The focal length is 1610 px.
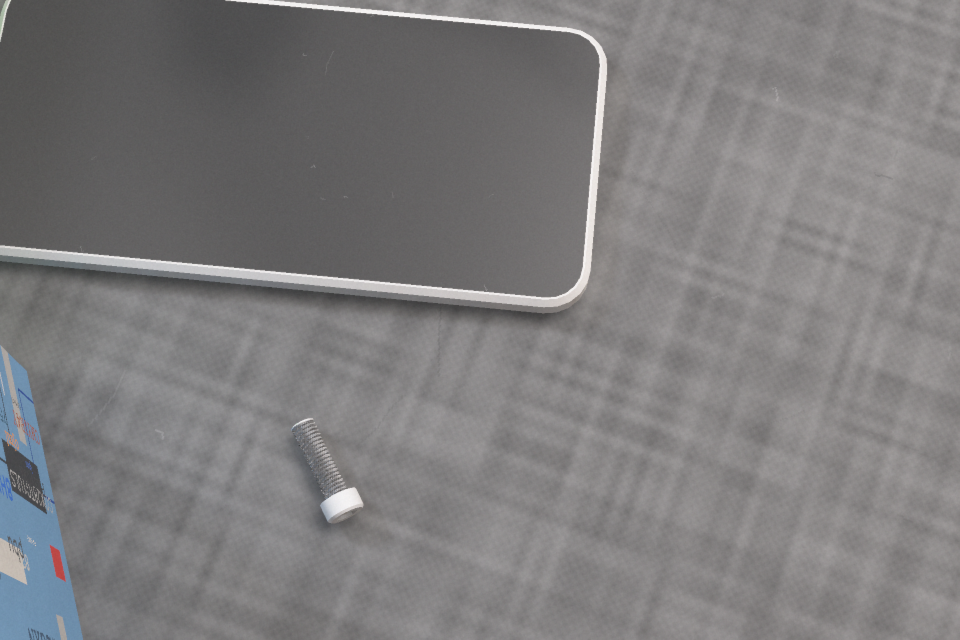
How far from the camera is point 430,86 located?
0.405 meters

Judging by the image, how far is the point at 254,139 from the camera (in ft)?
1.315

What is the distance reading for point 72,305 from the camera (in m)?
0.396

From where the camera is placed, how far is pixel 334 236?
1.291ft

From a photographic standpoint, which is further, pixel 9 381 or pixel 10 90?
pixel 10 90

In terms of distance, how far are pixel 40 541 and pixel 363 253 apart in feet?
0.334

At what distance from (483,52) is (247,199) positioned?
0.071m

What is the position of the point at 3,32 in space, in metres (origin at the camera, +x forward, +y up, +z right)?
(0.409, 0.073, -0.121)

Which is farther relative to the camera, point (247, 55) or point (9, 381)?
point (247, 55)

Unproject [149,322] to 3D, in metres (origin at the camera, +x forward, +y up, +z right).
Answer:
(0.395, -0.001, -0.081)

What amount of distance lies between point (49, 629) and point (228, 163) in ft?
0.403

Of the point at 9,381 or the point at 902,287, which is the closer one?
the point at 9,381

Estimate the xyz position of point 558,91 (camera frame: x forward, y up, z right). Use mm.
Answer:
(405, 58, 20)

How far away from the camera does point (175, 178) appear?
0.398 meters

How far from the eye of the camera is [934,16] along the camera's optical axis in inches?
16.57

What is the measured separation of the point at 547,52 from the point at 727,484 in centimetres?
11.8

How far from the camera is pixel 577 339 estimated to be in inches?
15.54

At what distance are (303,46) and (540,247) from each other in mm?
80

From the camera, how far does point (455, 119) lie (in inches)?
15.85

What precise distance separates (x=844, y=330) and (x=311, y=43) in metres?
0.152

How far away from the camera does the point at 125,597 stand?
376 mm
